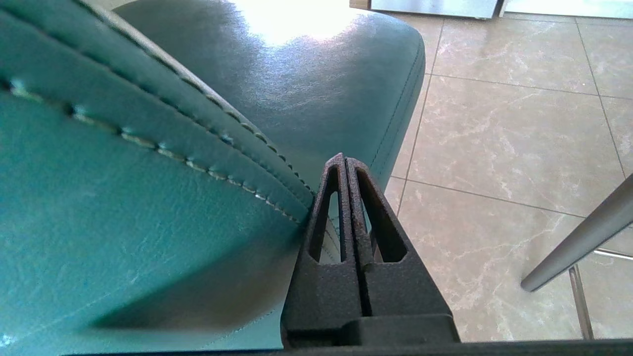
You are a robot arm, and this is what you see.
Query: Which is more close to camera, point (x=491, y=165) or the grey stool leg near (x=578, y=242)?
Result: The grey stool leg near (x=578, y=242).
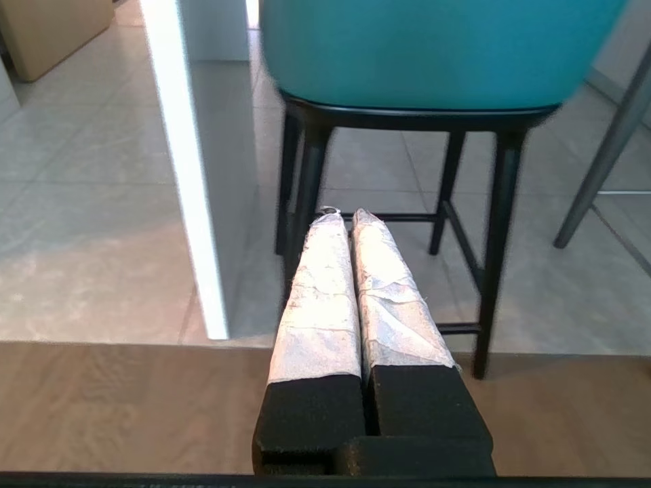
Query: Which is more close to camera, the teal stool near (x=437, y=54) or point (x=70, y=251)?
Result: The teal stool near (x=437, y=54).
